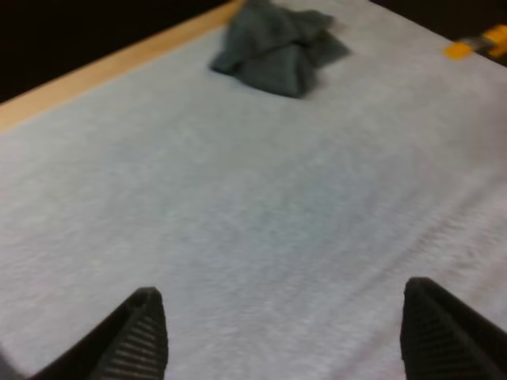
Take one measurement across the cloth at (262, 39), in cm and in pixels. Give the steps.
Real size ≈ 14.8 cm
Edges: (230, 25), (323, 65)
Size in the image = √((323 - 230)² + (65 - 25)²) = 101 px
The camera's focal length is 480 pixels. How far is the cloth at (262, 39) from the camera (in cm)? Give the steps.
Depth = focal length × real size / size in the image = 480 × 14.8 / 101 = 70.3 cm
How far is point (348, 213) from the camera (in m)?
0.497
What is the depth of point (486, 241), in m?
0.475
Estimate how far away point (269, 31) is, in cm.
65.9
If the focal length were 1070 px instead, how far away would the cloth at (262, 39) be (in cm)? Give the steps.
Depth = focal length × real size / size in the image = 1070 × 14.8 / 101 = 156.8 cm
